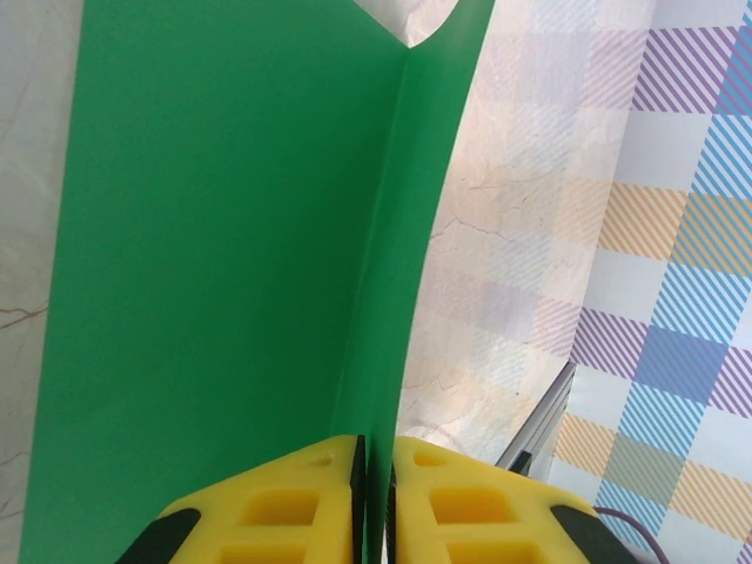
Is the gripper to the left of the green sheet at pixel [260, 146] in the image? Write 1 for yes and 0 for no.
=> 0
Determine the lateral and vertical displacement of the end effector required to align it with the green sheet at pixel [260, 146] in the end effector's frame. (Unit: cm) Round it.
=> Left: 3 centimeters / up: 5 centimeters.
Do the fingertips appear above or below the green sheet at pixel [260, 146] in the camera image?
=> Below.
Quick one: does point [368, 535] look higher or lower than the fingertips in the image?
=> Lower.
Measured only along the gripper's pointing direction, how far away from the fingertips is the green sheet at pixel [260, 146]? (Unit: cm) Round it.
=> 5 centimeters.
